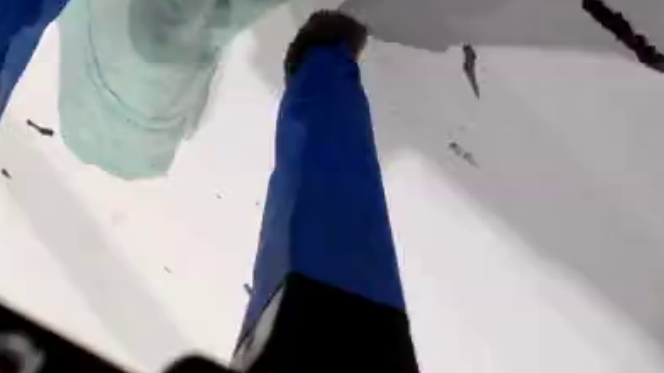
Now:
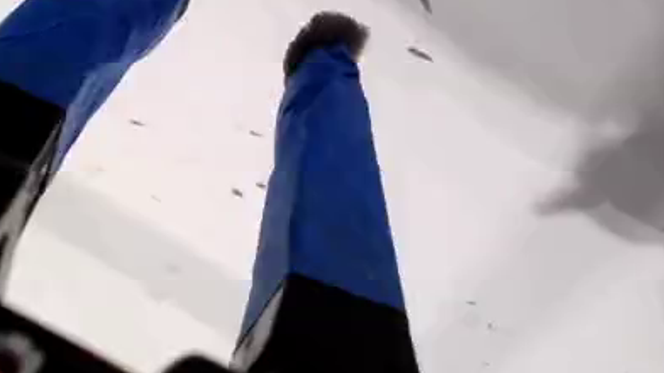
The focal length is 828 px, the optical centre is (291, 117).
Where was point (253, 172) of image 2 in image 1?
hidden
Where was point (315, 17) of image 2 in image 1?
moved
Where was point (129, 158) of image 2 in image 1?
[203, 280]
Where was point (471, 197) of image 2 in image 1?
out of view
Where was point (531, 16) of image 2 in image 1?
out of view
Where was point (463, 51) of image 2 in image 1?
[612, 295]
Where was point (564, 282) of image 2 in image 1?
out of view
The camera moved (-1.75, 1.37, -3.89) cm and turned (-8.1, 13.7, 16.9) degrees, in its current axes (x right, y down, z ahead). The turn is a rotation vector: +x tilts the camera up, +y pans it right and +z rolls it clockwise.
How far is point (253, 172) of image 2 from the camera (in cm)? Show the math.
Match in image 1: hidden, so can't triangulate
Depth ≈ 25.4 cm
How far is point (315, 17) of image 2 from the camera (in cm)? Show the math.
Match in image 1: it moved, so can't triangulate
Depth ≈ 21.0 cm
